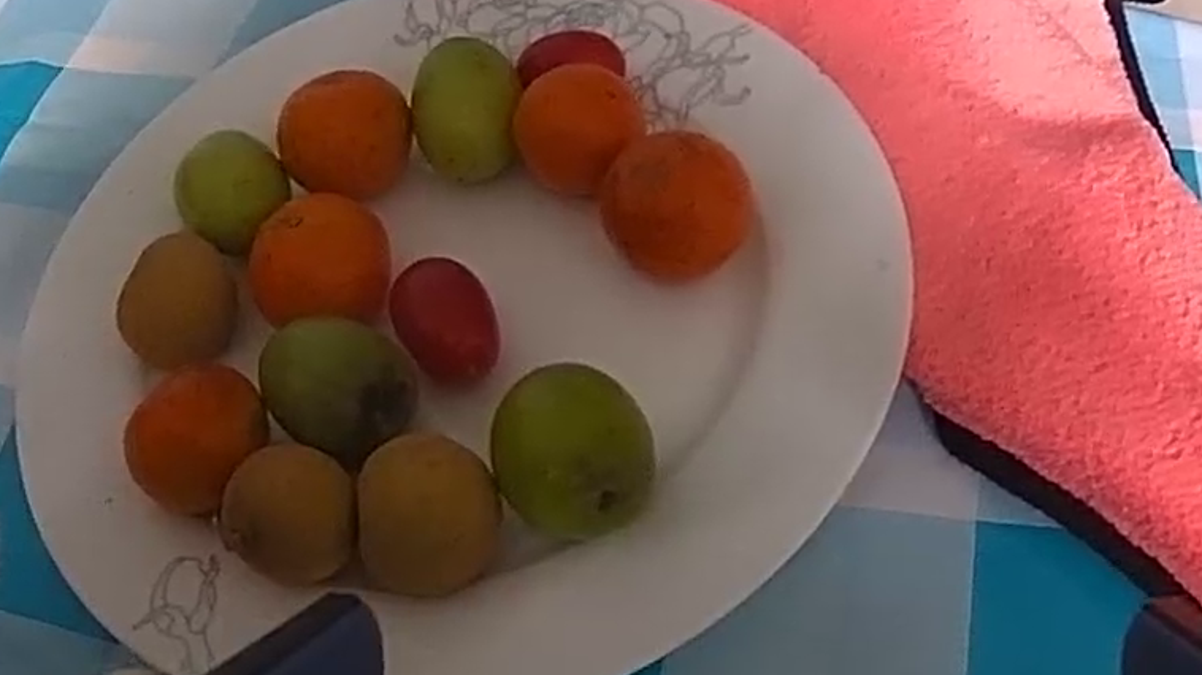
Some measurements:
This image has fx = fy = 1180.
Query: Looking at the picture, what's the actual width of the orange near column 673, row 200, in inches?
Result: About 1.2 in across.
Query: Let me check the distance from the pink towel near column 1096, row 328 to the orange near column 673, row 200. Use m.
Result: 0.089 m or so.
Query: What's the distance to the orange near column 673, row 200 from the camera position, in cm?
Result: I'd estimate 24.1 cm.
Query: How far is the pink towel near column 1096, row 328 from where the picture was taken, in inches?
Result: 8.9 in, roughly.
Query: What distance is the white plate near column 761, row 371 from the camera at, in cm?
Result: Estimated at 23.6 cm.
